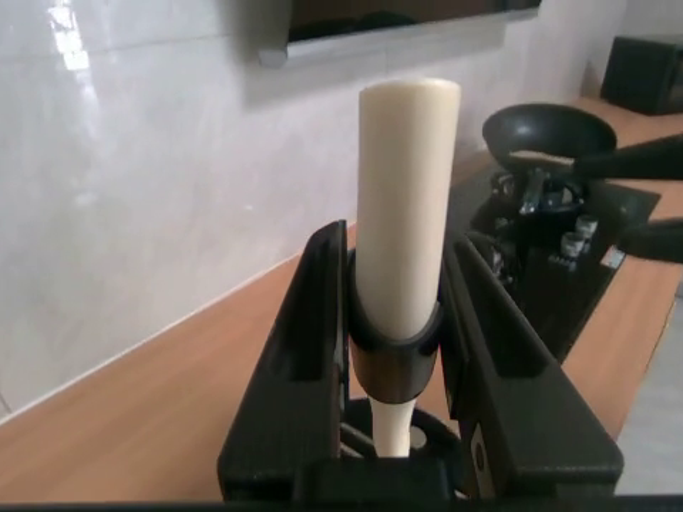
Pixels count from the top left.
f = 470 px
So how far away from us is the frying pan at pixel (549, 134) in this picture (inches)?
Answer: 40.7 inches
Of the two, the spot at (493, 167) and the spot at (154, 97), which one is farther back?
Answer: the spot at (493, 167)
What's the depth of the spot at (355, 27) in this frame (inches)?
Answer: 24.7 inches
Please compare the spot at (518, 46) and the spot at (528, 194) and say which is nearer to the camera.
Answer: the spot at (528, 194)
How far does the spot at (345, 83) lie from the point of view of this shot (inches)?
Answer: 30.6 inches
